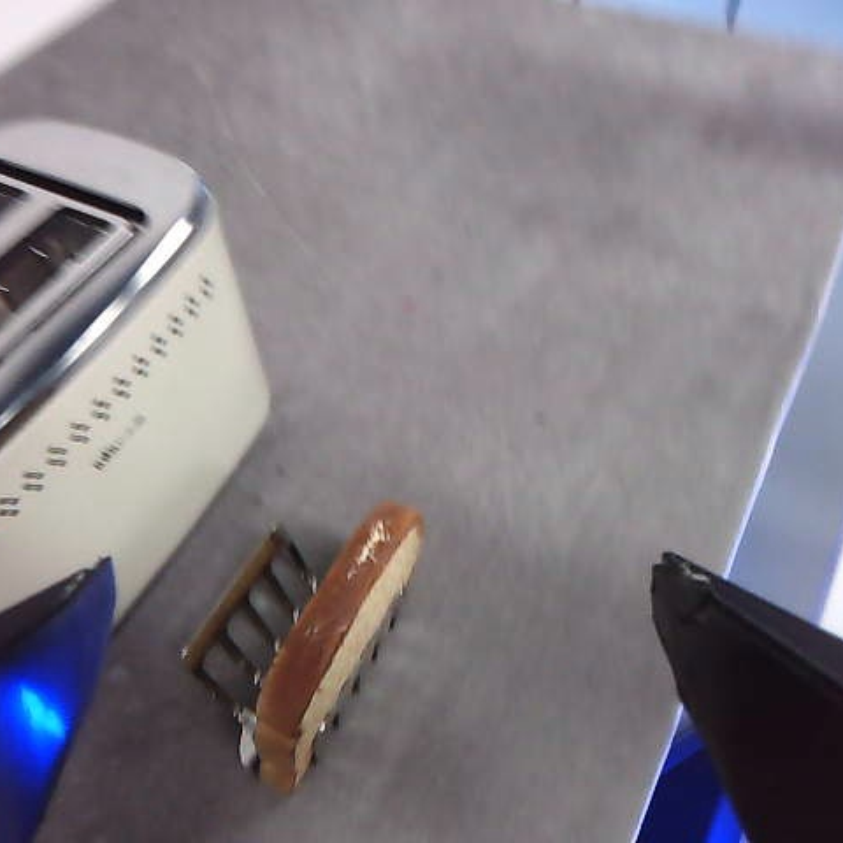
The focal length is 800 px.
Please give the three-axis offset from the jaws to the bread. 2.2 cm left, 9.9 cm down, 11.3 cm forward
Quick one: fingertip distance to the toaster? About 22.6 cm
